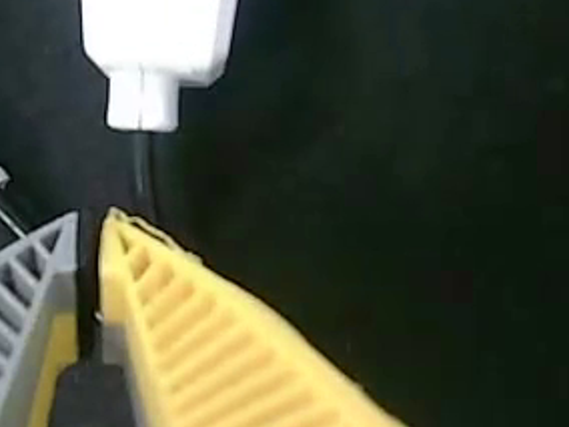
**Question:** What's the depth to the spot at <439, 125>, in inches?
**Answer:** Estimated at 5.4 inches.

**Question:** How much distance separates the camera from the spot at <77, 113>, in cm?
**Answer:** Around 14.0 centimetres.

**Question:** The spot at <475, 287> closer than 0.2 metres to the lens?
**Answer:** yes

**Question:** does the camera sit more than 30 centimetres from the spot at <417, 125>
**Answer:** no

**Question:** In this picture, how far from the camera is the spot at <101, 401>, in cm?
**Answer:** Roughly 14.1 centimetres.

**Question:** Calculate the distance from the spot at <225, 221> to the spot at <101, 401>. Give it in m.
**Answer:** The distance is about 0.034 metres.

